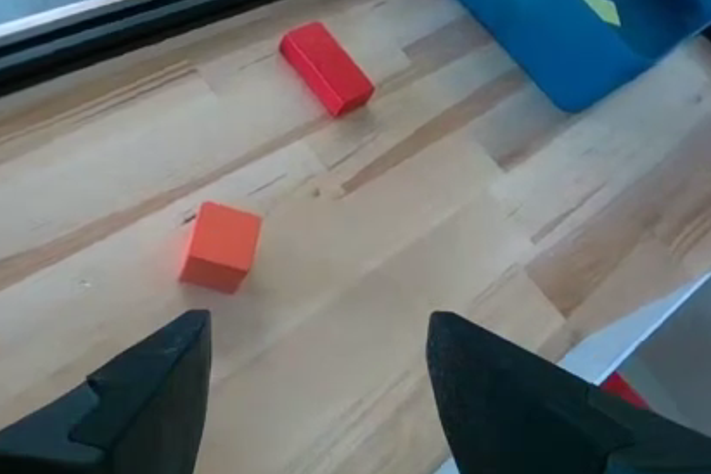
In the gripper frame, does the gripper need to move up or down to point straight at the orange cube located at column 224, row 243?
down

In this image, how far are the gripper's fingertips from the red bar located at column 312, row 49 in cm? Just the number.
27.9

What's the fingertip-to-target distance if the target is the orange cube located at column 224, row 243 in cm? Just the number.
15.2

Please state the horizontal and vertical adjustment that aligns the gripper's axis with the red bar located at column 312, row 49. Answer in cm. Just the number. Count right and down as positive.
1.0, -4.9

